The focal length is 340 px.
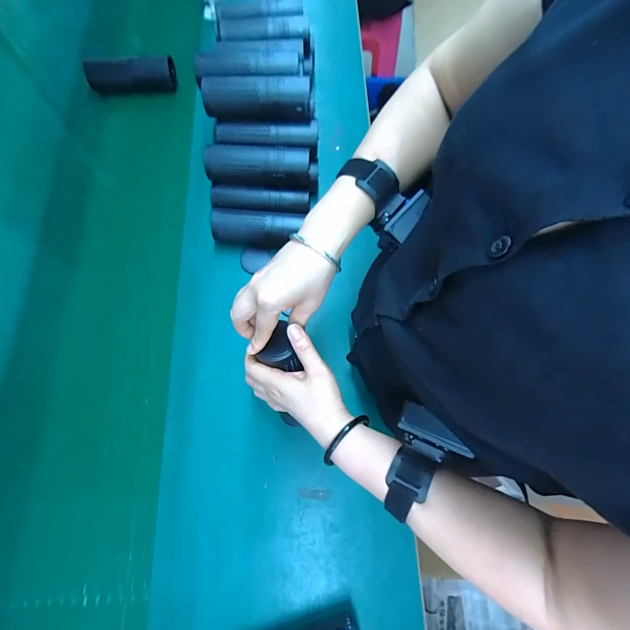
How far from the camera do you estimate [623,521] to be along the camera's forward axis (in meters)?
0.162

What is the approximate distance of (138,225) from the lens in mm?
1523

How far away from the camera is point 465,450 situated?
0.308m

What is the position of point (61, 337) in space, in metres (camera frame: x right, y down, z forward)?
(-1.121, 0.098, 1.523)

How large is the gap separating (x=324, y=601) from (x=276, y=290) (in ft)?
1.365

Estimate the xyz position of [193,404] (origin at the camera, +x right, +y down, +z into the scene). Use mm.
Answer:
(-184, 137, 523)

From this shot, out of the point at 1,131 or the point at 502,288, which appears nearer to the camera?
the point at 502,288

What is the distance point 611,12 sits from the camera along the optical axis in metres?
0.147

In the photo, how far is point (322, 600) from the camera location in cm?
44.5

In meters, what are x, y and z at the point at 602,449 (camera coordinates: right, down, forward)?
(0.122, 0.057, 0.147)

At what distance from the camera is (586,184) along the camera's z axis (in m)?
0.149

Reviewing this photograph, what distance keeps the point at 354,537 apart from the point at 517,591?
26.3 cm

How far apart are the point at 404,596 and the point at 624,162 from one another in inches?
21.04

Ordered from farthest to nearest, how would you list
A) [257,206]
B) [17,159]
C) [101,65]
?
[17,159], [101,65], [257,206]

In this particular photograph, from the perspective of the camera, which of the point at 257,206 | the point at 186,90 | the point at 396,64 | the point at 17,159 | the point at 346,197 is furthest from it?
the point at 396,64

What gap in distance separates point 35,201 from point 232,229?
4.179ft

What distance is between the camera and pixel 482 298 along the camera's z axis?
0.593 feet

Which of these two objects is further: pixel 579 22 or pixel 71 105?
pixel 71 105

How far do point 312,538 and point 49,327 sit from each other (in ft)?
5.137

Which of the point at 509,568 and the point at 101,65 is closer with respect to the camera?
the point at 509,568

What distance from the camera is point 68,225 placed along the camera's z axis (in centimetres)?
143.7

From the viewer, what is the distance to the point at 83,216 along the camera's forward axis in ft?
4.665

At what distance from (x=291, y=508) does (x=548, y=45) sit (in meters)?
0.522
